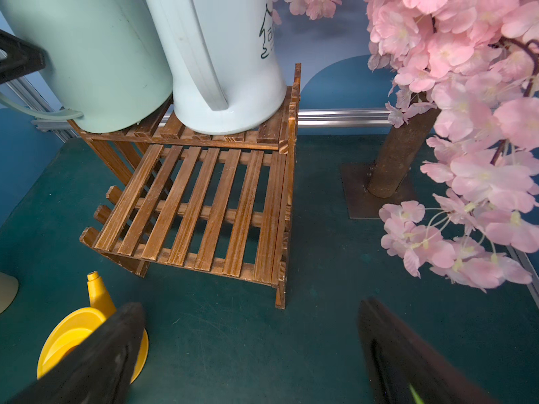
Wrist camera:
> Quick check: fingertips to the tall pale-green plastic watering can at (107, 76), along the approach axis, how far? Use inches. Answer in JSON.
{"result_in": 7.6}
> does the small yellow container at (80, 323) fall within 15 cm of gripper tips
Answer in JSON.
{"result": false}
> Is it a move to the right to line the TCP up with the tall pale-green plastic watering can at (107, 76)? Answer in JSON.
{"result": false}
